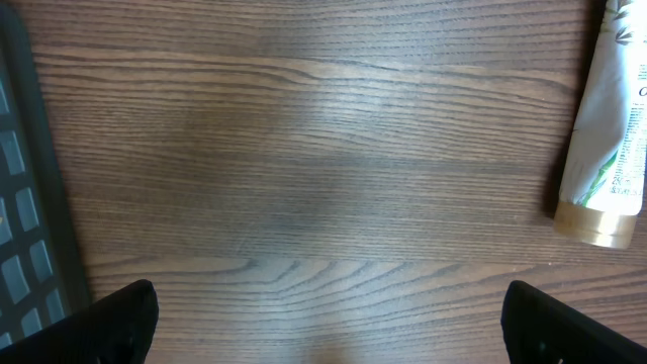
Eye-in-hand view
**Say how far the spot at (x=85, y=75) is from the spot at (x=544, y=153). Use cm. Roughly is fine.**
roughly 36 cm

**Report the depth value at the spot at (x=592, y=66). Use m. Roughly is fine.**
roughly 0.25 m

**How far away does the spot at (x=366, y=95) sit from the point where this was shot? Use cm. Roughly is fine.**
roughly 25 cm

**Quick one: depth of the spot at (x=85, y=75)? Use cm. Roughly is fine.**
roughly 24 cm

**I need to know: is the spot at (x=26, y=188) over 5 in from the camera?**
yes

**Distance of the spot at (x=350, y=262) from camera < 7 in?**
no

